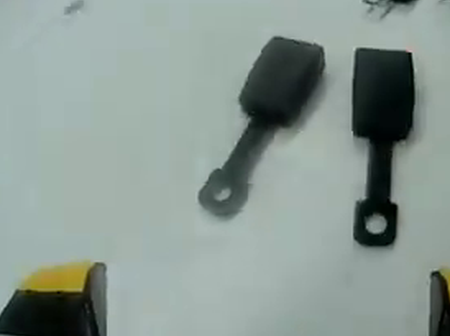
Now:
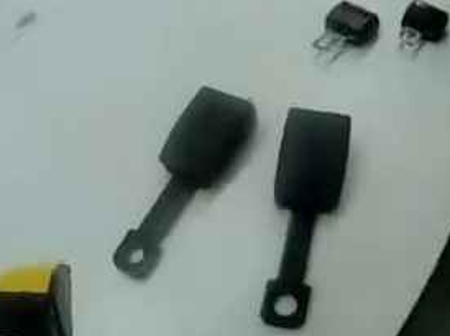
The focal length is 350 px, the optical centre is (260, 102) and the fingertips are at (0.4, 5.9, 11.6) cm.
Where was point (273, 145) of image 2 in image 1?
[339, 87]
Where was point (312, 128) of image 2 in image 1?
[380, 64]
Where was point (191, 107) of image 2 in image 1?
[264, 54]
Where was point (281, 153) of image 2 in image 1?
[354, 88]
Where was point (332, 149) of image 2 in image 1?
[399, 86]
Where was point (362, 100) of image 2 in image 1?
[416, 45]
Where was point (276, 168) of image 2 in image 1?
[352, 101]
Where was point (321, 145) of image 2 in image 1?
[387, 82]
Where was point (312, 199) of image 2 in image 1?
[387, 131]
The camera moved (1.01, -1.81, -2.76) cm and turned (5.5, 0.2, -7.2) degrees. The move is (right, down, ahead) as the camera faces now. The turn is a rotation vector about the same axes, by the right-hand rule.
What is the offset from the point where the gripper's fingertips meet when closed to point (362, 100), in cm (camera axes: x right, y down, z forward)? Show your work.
In image 1: (416, 45)
Lens distortion: too large to triangulate
Estimated depth ≈ 29.9 cm
Right of the camera ≈ 9.0 cm
Down from the camera ≈ -0.2 cm
From the fingertips = (right, down, depth) − fingertips = (9.0, -0.2, 29.9) − (0.4, 5.9, 11.6) = (8.6, -6.1, 18.3) cm
Between the fingers? no
